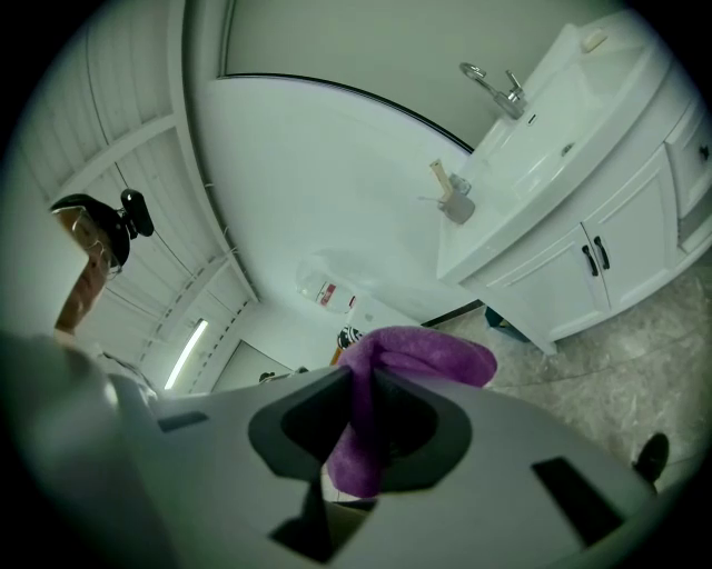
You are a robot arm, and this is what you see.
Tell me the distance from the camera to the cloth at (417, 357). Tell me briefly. Somewhere near 104 millimetres.
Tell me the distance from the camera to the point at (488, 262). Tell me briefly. Somewhere near 354 millimetres.
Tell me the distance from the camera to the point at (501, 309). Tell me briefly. Somewhere near 446 millimetres.
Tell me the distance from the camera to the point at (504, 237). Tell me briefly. Somewhere near 272 millimetres.
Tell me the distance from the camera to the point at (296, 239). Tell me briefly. Somewhere near 1377 millimetres.
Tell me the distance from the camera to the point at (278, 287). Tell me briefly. Somewhere near 2412 millimetres.
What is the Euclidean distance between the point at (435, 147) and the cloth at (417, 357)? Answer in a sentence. My estimate is 805 millimetres.
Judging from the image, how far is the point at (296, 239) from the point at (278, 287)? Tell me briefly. Best guess: 1324 millimetres.
